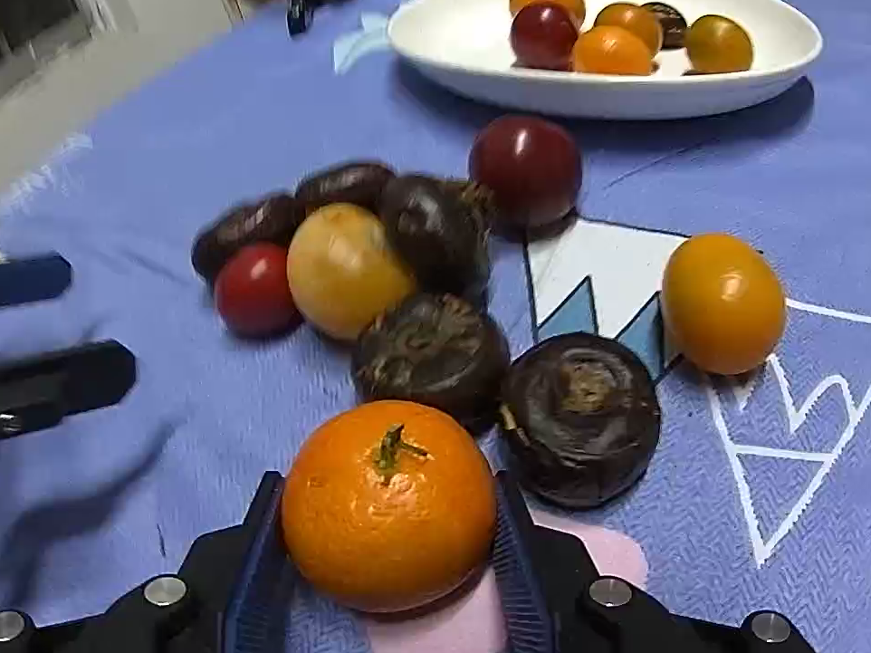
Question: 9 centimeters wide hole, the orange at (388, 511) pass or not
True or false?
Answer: true

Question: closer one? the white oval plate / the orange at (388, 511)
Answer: the orange

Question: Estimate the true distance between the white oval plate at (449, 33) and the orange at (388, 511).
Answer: approximately 32.2 centimeters

